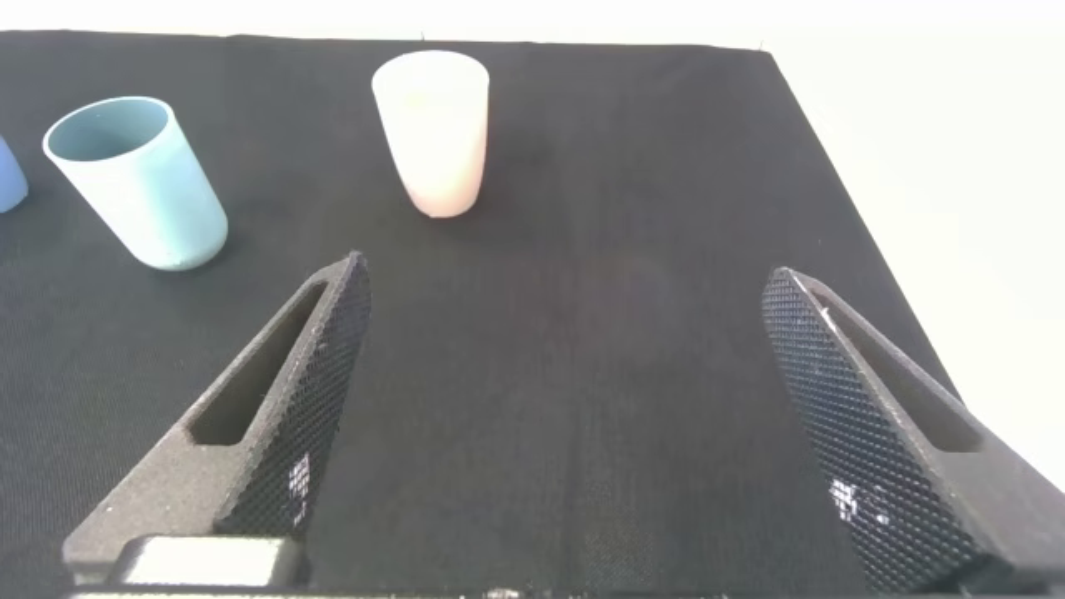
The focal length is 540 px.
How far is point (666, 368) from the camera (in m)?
0.37
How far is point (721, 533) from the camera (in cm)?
30.3
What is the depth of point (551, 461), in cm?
33.4
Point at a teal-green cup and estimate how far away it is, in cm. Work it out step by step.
Location: (137, 180)
Endpoints: (102, 218), (189, 142)
Apparent size = √((189 - 102)² + (218 - 142)²) = 116 px
Physical size ≈ 7.6 cm
Depth = focal length × physical size / apparent size = 540 × 7.6 / 116 = 35.4 cm
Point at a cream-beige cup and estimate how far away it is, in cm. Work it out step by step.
Location: (435, 128)
Endpoints: (430, 50), (430, 217)
Apparent size = 217 - 50 = 167 px
Physical size ≈ 12.7 cm
Depth = focal length × physical size / apparent size = 540 × 12.7 / 167 = 41.1 cm
